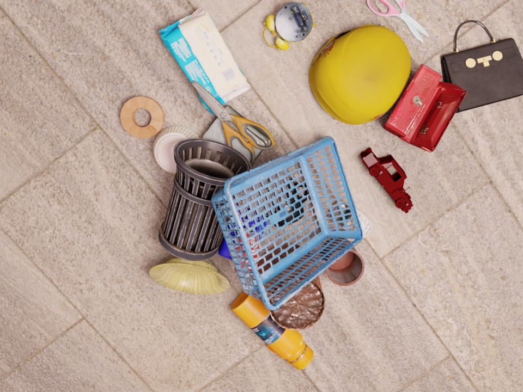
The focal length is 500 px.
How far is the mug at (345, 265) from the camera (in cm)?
118.8
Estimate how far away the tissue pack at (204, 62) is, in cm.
109.8
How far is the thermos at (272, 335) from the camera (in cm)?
123.5
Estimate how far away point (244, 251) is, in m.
1.08
